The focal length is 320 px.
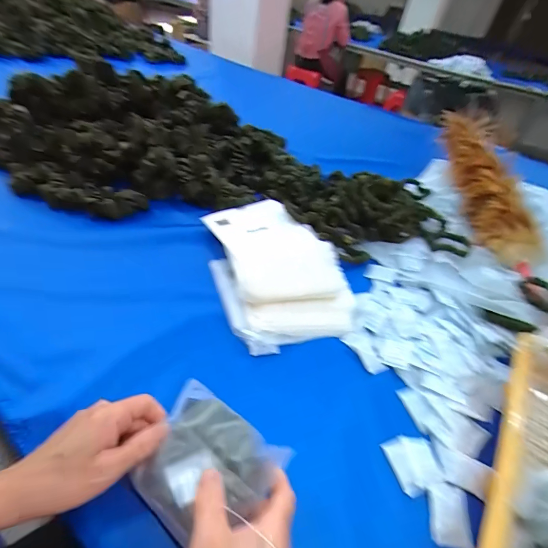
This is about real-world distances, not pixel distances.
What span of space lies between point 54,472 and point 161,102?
2.225ft

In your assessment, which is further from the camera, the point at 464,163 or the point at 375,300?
the point at 464,163

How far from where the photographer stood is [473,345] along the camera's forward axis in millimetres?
442

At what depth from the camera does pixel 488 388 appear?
0.40 metres

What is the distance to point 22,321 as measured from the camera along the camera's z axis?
388 mm

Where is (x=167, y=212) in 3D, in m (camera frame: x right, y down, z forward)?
(-0.201, -0.117, 0.604)

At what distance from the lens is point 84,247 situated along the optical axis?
0.49m

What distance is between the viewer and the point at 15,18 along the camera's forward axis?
4.453ft

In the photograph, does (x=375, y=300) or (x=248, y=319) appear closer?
(x=248, y=319)

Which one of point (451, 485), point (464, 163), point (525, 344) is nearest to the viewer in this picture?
point (451, 485)

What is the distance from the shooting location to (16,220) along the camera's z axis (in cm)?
51.1

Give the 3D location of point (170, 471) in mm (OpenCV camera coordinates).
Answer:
(-83, 159, 256)

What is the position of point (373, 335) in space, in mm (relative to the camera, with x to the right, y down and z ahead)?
(136, 85, 439)

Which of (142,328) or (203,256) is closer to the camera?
(142,328)

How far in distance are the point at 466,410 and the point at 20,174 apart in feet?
2.49

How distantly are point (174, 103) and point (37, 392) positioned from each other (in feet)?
2.04

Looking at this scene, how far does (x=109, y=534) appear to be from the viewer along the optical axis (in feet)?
0.83

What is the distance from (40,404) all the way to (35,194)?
405 millimetres

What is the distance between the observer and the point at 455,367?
1.339 ft

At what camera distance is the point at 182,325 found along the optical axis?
1.384 ft

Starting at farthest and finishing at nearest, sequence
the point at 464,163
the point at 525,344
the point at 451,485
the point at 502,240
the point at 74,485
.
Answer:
the point at 464,163 → the point at 502,240 → the point at 525,344 → the point at 451,485 → the point at 74,485

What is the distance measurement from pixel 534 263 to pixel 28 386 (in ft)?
2.44

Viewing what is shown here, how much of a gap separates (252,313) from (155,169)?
0.36 metres
